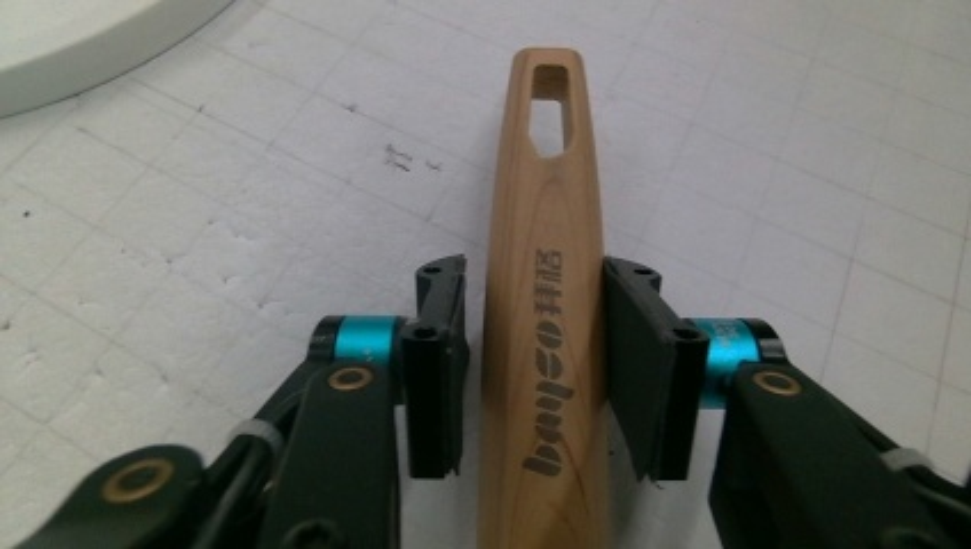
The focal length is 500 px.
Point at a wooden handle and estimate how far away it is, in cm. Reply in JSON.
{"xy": [543, 419], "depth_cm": 7.5}
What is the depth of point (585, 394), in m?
0.077
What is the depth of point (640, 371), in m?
0.074
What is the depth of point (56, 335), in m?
0.111
